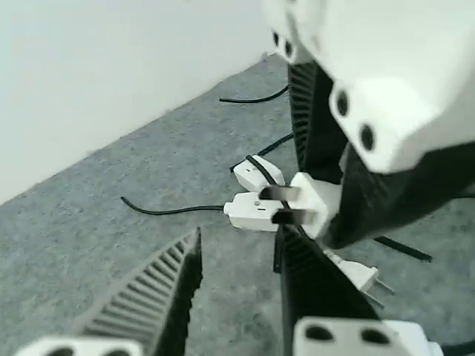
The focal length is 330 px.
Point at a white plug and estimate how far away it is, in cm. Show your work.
Pixel: (249, 213)
Endpoints: (249, 229), (255, 192)
Size in pixels = √((255 - 249)² + (229 - 192)²) = 37 px
Physical size ≈ 3.3 cm
Depth = focal length × physical size / size in pixels = 330 × 3.3 / 37 = 29.4 cm
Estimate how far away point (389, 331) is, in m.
0.073
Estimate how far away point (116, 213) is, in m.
0.353
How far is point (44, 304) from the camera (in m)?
0.286
